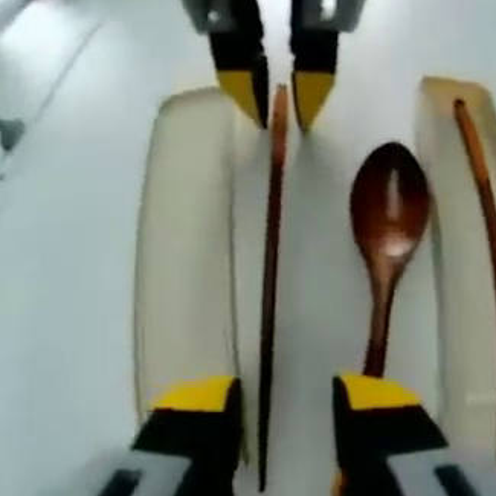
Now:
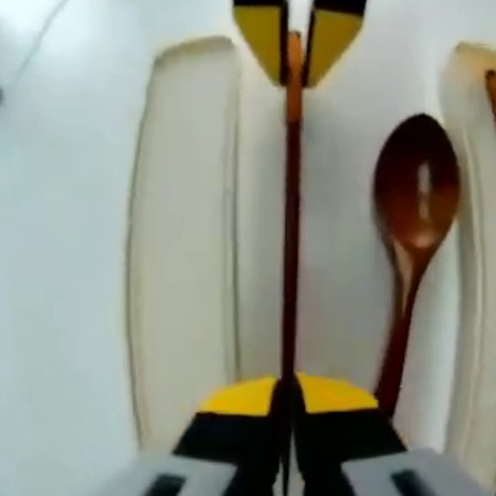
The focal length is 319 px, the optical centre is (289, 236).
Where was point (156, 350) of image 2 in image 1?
[158, 358]
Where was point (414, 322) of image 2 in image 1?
[393, 328]
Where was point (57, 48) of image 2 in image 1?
[75, 86]
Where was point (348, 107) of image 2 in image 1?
[329, 142]
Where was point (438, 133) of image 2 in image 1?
[408, 159]
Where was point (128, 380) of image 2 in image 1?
[131, 387]
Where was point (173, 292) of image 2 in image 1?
[175, 306]
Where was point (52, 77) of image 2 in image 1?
[66, 115]
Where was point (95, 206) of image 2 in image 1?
[106, 232]
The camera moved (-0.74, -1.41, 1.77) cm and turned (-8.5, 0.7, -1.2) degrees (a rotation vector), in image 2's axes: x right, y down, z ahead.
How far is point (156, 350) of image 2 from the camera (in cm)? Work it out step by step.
Same point in image 1: (158, 358)
Lens distortion: too large to triangulate
Depth by eye ≈ 13.2 cm
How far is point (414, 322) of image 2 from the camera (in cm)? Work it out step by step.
Same point in image 1: (393, 328)
Lens distortion: too large to triangulate
Depth by eye ≈ 12.4 cm
